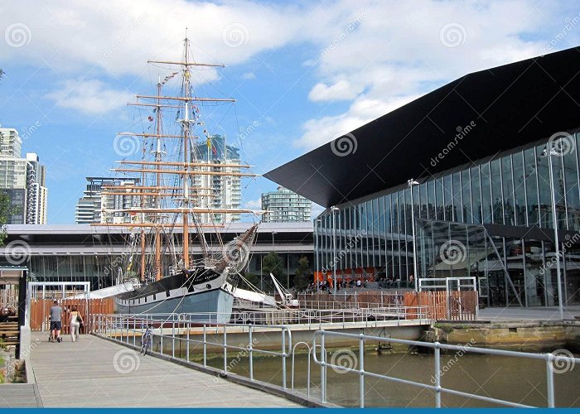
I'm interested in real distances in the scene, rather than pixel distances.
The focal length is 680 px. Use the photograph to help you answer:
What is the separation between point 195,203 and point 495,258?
90.7ft

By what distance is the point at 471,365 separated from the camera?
25469 millimetres

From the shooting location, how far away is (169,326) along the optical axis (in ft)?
118

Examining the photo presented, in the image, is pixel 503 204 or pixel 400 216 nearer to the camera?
pixel 503 204

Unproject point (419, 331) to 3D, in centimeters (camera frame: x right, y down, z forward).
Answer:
(600, 577, 3148)

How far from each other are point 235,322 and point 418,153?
17692 mm

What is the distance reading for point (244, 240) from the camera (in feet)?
135

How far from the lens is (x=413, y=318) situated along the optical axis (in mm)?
32969

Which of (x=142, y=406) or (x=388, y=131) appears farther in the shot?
(x=388, y=131)

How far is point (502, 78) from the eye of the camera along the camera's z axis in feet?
112

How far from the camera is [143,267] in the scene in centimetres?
6253

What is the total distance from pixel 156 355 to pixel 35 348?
5.31m

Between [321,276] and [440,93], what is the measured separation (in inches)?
1418

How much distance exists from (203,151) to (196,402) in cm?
5915

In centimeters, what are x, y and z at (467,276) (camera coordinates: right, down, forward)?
(1011, 393, 3869)

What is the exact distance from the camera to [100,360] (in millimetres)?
17422

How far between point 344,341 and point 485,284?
419 inches

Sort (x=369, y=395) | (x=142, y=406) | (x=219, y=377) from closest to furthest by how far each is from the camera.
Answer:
(x=142, y=406) < (x=219, y=377) < (x=369, y=395)

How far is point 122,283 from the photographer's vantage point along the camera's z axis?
66.4m

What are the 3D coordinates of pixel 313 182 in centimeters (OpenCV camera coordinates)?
(217, -225, 6253)

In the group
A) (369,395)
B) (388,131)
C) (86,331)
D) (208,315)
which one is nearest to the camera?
(369,395)

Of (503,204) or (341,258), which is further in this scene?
(341,258)

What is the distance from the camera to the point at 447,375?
22500 mm
